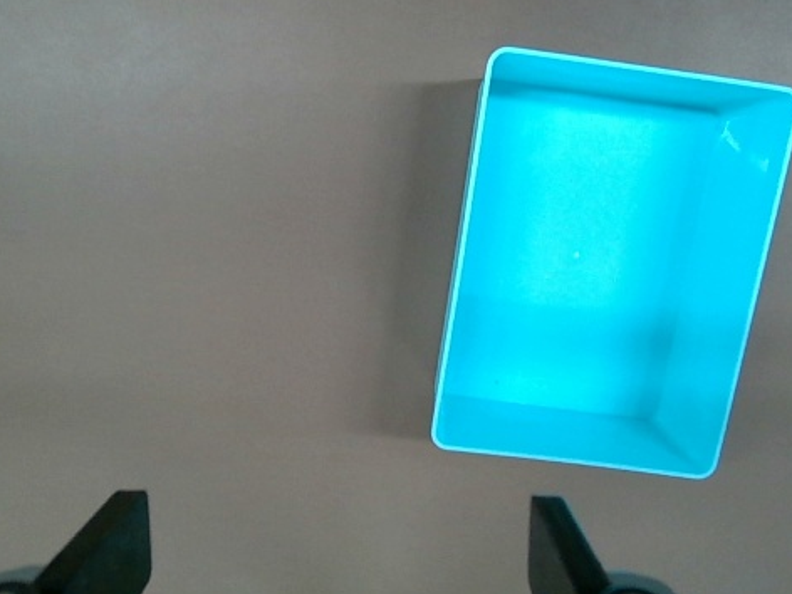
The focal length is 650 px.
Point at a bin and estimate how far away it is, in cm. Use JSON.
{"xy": [611, 259], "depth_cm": 61.5}
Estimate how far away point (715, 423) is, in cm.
54.5
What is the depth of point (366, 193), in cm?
60.1
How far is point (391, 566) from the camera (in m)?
0.666
